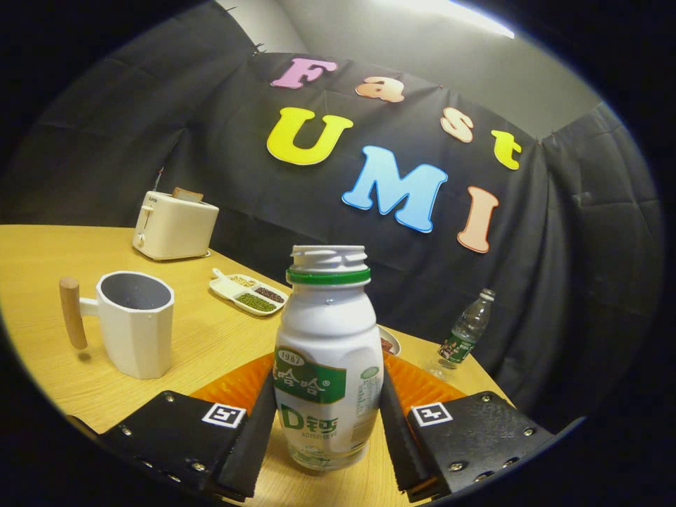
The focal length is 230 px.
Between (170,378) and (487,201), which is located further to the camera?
(487,201)

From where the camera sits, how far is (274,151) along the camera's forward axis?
73.2 centimetres

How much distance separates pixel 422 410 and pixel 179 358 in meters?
0.26

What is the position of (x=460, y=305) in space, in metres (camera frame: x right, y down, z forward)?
(0.433, 0.207, 0.715)

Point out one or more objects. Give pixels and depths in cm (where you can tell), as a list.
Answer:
- faceted white cup (136, 324): 12.7 cm
- bottle (329, 367): 8.6 cm
- ribbed orange coaster (237, 384): 9.0 cm
- wooden bench (43, 260)

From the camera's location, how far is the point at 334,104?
2.336 feet

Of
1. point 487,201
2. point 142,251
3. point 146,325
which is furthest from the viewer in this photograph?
point 487,201

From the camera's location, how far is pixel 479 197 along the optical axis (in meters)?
0.70

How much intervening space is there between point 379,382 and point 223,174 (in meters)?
0.89

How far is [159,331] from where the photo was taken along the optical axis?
0.496 ft

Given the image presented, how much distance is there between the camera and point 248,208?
745 mm

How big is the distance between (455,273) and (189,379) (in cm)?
78.2

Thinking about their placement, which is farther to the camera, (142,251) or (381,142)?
(381,142)

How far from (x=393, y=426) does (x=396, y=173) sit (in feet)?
2.53

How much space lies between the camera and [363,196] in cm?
72.2

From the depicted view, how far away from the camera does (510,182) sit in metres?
0.69

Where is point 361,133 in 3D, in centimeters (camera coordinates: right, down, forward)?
(8.7, -48.7, 71.2)

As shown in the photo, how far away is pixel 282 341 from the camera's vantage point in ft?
0.31
